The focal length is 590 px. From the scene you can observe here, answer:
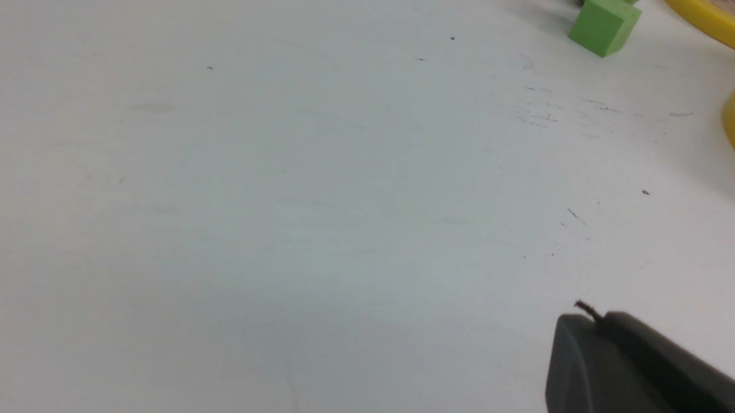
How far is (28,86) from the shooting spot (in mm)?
306

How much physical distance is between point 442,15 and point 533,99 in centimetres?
11.5

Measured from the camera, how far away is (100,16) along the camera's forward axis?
1.203 feet

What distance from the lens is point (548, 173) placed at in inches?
13.85

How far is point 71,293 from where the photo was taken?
22.7 cm

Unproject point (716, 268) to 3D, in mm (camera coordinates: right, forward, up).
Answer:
(189, 323, -33)

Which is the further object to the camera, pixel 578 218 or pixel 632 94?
pixel 632 94

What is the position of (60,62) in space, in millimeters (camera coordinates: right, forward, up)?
(-168, 325, 79)

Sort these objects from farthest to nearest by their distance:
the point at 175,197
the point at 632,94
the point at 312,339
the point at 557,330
the point at 632,94 > the point at 175,197 > the point at 312,339 > the point at 557,330

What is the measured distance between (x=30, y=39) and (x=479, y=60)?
289 mm

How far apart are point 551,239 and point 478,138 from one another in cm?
8.3

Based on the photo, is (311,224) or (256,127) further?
(256,127)

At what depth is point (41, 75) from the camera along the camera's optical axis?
0.314 m

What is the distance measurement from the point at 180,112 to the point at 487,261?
0.178 meters

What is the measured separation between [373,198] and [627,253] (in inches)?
5.44

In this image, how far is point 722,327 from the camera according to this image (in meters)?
0.292

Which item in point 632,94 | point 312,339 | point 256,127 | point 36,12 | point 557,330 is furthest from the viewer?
point 632,94

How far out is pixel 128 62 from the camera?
338 millimetres

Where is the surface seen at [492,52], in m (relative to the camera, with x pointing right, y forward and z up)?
(0.093, 0.446, 0.116)

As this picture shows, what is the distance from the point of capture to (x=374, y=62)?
0.399m

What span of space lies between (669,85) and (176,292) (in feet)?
1.357

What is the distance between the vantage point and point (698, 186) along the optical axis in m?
0.377

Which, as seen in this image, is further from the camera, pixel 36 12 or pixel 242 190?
pixel 36 12
